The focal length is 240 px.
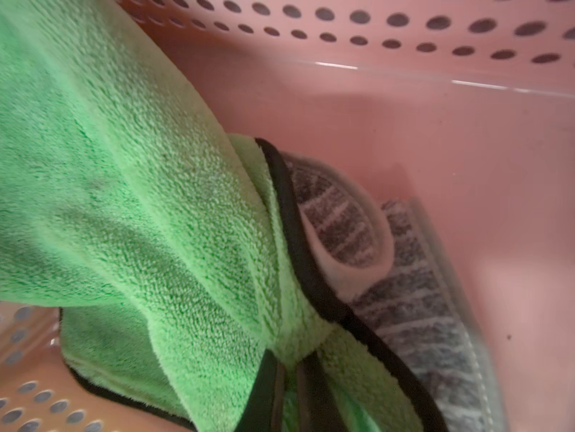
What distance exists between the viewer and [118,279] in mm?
114

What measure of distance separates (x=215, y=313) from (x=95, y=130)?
0.095m

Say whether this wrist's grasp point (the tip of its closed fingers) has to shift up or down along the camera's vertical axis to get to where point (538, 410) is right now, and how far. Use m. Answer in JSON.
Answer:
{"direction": "down", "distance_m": 0.031}

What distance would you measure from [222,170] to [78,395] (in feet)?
0.631

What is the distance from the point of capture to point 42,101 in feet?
0.378

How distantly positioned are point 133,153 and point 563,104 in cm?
18.2

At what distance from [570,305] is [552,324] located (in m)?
0.010

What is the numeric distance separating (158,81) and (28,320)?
0.196 metres

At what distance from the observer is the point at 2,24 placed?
0.105 m

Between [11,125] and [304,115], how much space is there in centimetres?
15.0

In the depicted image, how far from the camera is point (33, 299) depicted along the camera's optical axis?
14.2 cm

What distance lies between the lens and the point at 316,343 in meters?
0.081

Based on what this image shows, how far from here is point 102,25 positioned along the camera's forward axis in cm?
9.5

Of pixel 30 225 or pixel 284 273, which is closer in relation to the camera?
pixel 284 273

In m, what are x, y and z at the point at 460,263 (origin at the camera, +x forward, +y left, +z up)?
(0.116, -0.083, -0.021)

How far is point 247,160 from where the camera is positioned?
0.107 metres

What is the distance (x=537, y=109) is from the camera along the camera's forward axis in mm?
105

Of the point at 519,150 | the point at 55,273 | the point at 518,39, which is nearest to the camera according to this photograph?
the point at 518,39

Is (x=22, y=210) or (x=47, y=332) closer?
(x=22, y=210)

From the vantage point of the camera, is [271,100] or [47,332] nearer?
[271,100]

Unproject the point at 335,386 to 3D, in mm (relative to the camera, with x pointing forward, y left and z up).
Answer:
(82, -16, -54)

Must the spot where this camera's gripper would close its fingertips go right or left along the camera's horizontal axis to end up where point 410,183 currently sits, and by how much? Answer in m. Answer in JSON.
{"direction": "right", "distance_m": 0.061}

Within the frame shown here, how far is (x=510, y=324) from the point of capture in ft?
0.366

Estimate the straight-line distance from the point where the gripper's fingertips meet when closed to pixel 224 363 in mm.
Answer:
31

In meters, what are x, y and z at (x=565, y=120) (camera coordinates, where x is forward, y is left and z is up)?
(0.103, -0.119, 0.038)

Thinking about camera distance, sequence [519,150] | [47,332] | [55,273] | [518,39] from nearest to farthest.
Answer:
[518,39]
[519,150]
[55,273]
[47,332]

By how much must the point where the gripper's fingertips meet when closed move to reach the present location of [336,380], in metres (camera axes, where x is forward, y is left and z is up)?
(-0.013, -0.016, -0.002)
